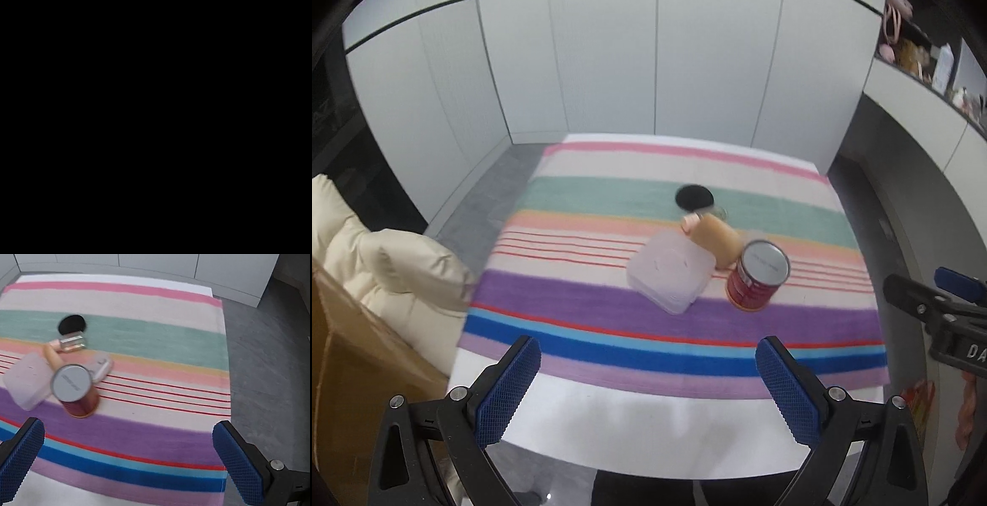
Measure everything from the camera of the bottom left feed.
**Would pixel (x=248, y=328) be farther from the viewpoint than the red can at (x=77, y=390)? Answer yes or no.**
Yes

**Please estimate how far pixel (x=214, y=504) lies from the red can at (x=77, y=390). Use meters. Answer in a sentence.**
Between pixel (x=214, y=504) and the red can at (x=77, y=390), the distance is 0.241 m.

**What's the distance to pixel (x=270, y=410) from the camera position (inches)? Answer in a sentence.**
Looking through the camera, pixel (x=270, y=410) is about 32.1 in away.

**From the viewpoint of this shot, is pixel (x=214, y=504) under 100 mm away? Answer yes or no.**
No

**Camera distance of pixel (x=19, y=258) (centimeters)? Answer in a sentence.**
From the lens, pixel (x=19, y=258) is about 109.7 cm away.

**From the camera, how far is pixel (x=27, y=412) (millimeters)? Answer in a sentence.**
The camera sees pixel (x=27, y=412) at a depth of 271 mm.

